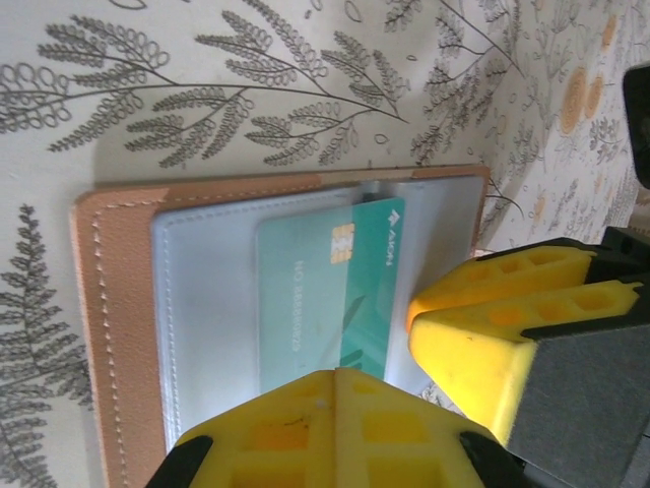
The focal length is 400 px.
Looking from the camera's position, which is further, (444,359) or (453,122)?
(453,122)

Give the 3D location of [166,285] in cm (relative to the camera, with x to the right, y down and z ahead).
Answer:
(-3.5, 0.9, 8.4)

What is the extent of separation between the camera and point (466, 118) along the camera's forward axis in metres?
0.159

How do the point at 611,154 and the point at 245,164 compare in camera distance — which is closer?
the point at 245,164

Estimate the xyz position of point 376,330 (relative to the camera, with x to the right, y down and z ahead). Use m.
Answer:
(0.017, 0.030, 0.138)

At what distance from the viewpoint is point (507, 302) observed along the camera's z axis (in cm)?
11.9

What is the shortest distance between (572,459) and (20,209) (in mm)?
143

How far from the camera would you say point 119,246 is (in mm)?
76

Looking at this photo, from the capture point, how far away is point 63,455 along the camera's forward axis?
0.275 feet

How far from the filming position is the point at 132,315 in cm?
8.2

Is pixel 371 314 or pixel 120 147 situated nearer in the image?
pixel 120 147

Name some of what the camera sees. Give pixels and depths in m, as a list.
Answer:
- holder (112, 306): 0.078 m

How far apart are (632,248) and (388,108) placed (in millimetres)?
101

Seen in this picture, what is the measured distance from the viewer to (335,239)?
0.111 meters

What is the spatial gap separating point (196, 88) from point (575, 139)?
10.58 inches

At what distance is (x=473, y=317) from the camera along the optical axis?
0.384 ft

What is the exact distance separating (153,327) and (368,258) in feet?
0.210

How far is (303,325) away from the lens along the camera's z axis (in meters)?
0.113
